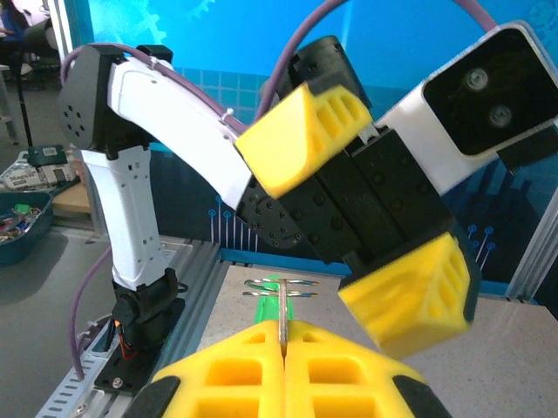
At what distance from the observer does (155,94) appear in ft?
1.03

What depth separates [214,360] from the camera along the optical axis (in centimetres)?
7.1

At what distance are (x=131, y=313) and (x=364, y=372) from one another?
0.48 m

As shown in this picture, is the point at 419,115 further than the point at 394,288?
Yes

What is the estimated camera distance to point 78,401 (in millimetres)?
473

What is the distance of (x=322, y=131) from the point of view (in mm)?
112

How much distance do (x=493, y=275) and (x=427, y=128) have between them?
814 millimetres

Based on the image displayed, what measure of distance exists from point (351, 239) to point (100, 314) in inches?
23.52

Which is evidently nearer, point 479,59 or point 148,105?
point 479,59

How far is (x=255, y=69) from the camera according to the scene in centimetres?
65.8

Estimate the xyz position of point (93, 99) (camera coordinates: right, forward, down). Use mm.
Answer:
(-183, 332, -111)

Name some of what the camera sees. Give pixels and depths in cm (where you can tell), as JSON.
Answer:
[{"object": "silver key", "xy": [283, 317], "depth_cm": 8.4}, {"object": "wire keyring", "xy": [302, 294]}]

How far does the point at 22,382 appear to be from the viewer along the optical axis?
49.4cm

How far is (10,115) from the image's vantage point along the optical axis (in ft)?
10.65

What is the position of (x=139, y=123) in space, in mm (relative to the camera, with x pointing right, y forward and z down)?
(-139, 336, -88)

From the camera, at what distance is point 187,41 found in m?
0.65

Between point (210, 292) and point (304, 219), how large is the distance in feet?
1.85

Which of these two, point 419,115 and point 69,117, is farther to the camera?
point 69,117
